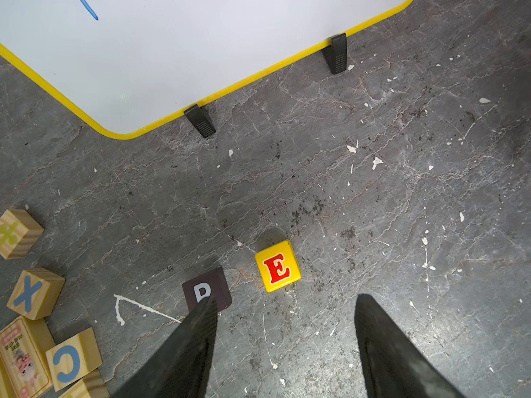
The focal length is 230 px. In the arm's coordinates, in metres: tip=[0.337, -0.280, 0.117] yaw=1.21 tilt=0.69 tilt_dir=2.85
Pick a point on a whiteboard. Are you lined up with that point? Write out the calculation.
Whiteboard: at (169, 54)
Spot straight below the gripper: (293, 276)
Gap right in the image: about -0.087 m
Gap up in the image: about 0.150 m
Image right, in the arm's axes = (cos(yaw), sin(yaw)) = (cos(1.21), sin(1.21)) = (0.353, 0.936)
Image up, in the arm's axes = (-sin(yaw), cos(yaw)) = (-0.936, 0.353)
Move = gap right * image right + gap up * image up = -0.087 * (0.353, 0.936) + 0.150 * (-0.936, 0.353) = (-0.171, -0.028) m
New position = tip + move = (0.337, -0.280) + (-0.171, -0.028) = (0.166, -0.308) m
Length of the move = sqrt((-0.171)^2 + (-0.028)^2) = 0.173 m
Lined up (within 0.02 m)? 0.173 >= 0.02, so no
